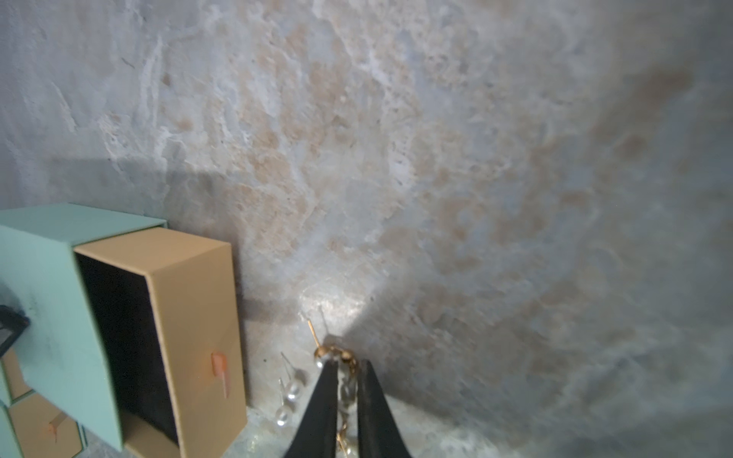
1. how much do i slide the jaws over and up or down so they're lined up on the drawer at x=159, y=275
Left 5.9 centimeters and up 4.1 centimeters.
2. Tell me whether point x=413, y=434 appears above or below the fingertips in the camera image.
Below.
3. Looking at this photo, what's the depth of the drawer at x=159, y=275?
7.8 centimeters.
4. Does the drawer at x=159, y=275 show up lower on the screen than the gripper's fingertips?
No.
